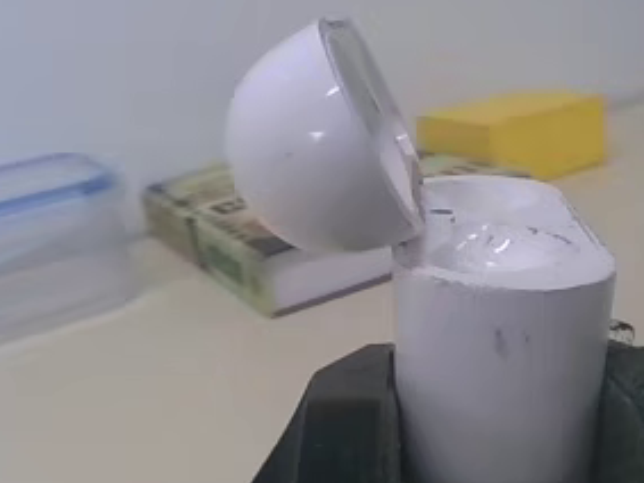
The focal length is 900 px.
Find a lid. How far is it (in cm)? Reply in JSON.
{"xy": [317, 137], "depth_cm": 7.4}
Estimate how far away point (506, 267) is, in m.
0.078
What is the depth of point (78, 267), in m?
0.475
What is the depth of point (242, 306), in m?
0.462
